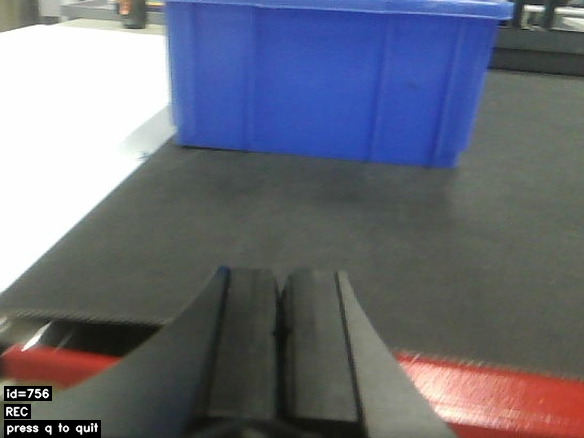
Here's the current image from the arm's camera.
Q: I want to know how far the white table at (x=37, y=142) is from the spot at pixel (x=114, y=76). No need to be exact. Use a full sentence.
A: The white table at (x=37, y=142) and the spot at pixel (x=114, y=76) are 33 cm apart.
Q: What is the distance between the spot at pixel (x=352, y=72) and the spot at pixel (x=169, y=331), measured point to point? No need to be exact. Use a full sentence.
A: The Euclidean distance from the spot at pixel (x=352, y=72) to the spot at pixel (x=169, y=331) measures 47 cm.
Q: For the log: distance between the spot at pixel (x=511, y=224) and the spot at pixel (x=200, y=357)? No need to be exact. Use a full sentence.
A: The vector from the spot at pixel (x=511, y=224) to the spot at pixel (x=200, y=357) has a length of 44 cm.
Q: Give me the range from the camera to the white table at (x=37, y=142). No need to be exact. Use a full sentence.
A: The distance from the camera to the white table at (x=37, y=142) is 63 cm.
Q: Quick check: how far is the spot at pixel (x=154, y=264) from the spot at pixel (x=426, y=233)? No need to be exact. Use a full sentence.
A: The distance from the spot at pixel (x=154, y=264) to the spot at pixel (x=426, y=233) is 22 cm.
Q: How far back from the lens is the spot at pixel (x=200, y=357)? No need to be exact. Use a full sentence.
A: From the lens, the spot at pixel (x=200, y=357) is about 9 cm away.
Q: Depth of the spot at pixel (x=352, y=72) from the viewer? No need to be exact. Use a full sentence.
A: The spot at pixel (x=352, y=72) appears at a camera distance of 53 cm.
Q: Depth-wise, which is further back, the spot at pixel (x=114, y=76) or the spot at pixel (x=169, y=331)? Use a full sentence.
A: Of the spot at pixel (x=114, y=76) and the spot at pixel (x=169, y=331), the more distant from the viewpoint is the spot at pixel (x=114, y=76).
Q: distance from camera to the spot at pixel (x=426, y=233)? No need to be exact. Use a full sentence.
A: Measured from the camera, the spot at pixel (x=426, y=233) is 45 cm away.
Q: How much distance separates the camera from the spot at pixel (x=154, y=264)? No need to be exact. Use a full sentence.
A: The spot at pixel (x=154, y=264) sits 38 cm from the camera.
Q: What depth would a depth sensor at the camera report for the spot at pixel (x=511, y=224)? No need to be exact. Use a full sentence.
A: The camera sees the spot at pixel (x=511, y=224) at a depth of 47 cm.
